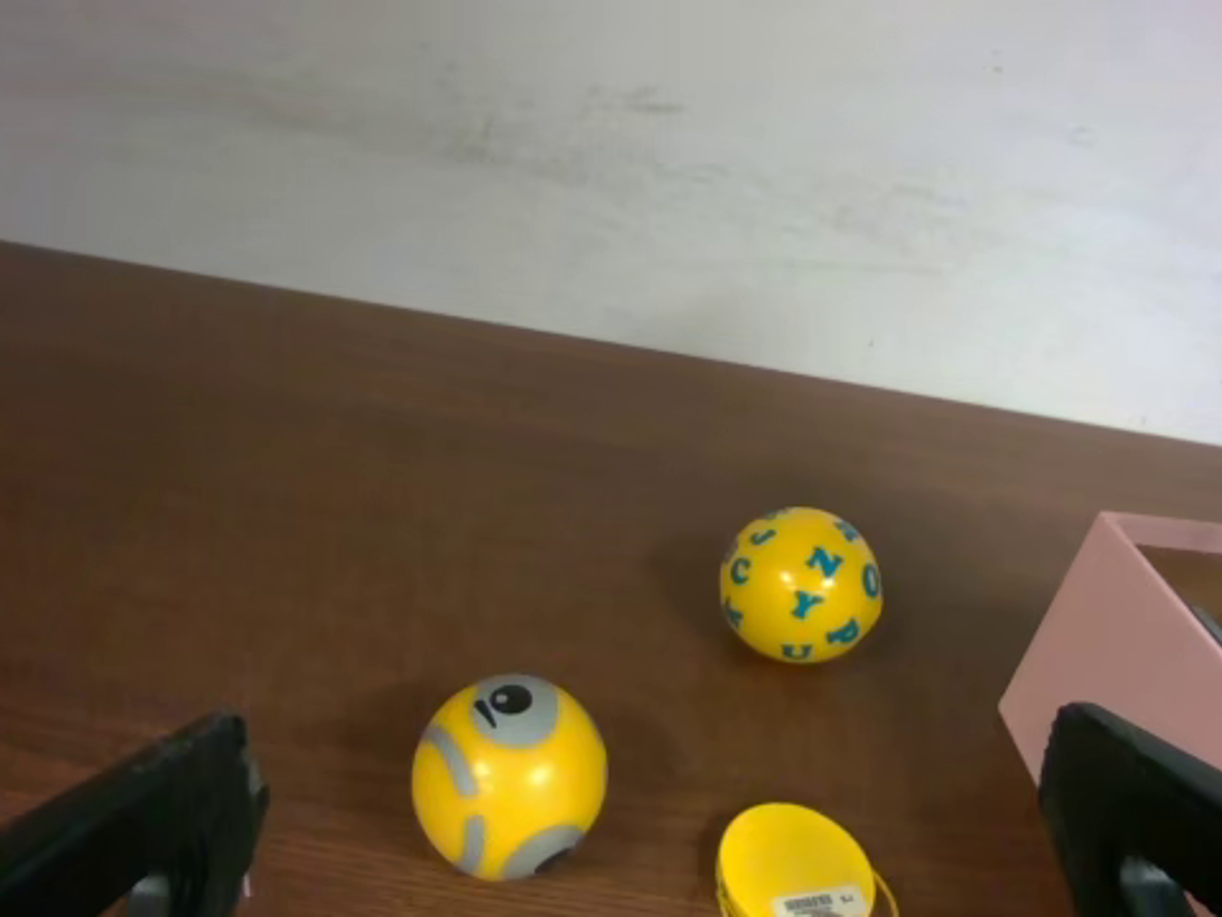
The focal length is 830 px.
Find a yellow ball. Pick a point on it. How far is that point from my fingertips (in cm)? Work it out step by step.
Where the fingertips would meet: at (651, 753), depth ≈ 9.5 cm
Yellow ball: at (800, 584), depth ≈ 31.8 cm
Forward = object depth - fingertip depth = 31.8 - 9.5 = 22.3 cm
Right of the fingertips ≈ 5.5 cm
Down from the fingertips ≈ 1.4 cm
Straight-line distance = √(forward² + right² + down²) = √(22.3² + 5.5² + 1.4²) = 23.0 cm
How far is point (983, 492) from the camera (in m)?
0.512
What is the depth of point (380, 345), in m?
0.561
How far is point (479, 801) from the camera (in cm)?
22.5
